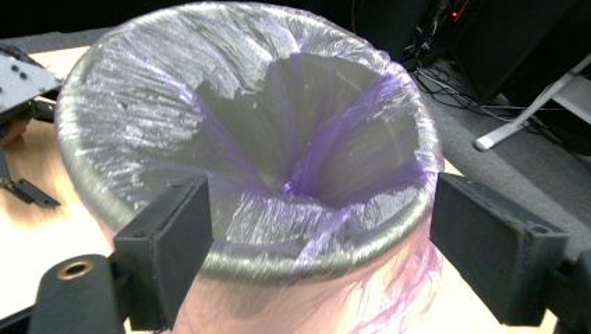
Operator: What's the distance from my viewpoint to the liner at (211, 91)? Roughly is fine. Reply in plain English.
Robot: The distance between the lens and the liner at (211, 91) is 21 centimetres.
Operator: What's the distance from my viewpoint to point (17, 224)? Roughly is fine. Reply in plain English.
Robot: The distance between the lens and point (17, 224) is 29 centimetres.
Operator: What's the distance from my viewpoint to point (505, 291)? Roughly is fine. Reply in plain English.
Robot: The distance between the lens and point (505, 291) is 7 centimetres.
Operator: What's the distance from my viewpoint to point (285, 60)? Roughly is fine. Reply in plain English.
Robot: The distance between the lens and point (285, 60) is 24 centimetres.
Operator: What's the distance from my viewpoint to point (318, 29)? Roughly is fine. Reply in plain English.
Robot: The distance between the lens and point (318, 29) is 24 centimetres.
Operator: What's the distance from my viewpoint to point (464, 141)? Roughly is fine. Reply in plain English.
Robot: The distance between the lens and point (464, 141) is 157 centimetres.
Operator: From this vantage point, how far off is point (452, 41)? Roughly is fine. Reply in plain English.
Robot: The depth of point (452, 41) is 185 centimetres.
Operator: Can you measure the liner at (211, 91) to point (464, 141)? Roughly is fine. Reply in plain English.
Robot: The segment joining the liner at (211, 91) and point (464, 141) has a length of 166 centimetres.
